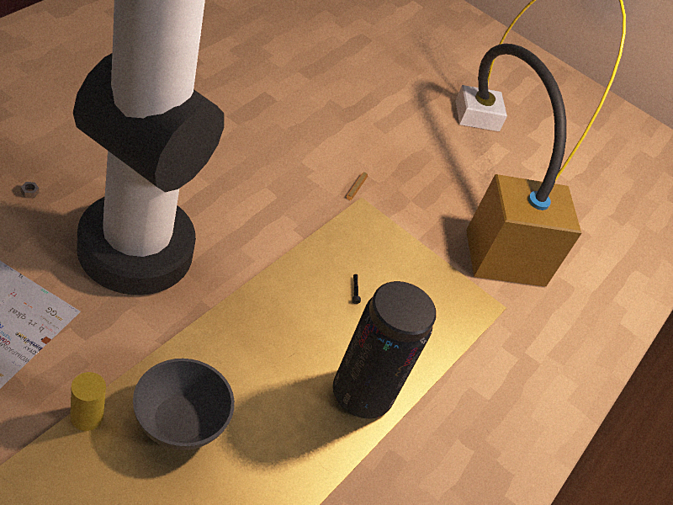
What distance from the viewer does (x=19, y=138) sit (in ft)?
3.283

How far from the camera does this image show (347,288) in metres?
0.970

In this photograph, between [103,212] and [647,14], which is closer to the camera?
[103,212]

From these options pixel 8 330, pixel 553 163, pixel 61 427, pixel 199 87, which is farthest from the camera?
pixel 199 87

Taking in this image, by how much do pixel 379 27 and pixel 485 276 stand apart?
0.476 meters

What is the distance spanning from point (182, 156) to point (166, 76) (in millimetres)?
86

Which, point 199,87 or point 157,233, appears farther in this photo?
point 199,87

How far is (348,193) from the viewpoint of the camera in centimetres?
106.4

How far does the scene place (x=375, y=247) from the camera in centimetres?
102.0

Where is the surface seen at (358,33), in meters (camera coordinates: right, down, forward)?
(0.032, -0.319, 1.294)

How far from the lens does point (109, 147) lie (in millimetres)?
783

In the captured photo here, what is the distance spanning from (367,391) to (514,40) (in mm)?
762

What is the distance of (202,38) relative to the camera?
1.198 m

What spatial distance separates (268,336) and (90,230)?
209mm

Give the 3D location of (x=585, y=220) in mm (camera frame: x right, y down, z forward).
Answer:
(321, -41, 1143)

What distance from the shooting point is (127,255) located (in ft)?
2.905

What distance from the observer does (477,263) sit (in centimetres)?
102.2
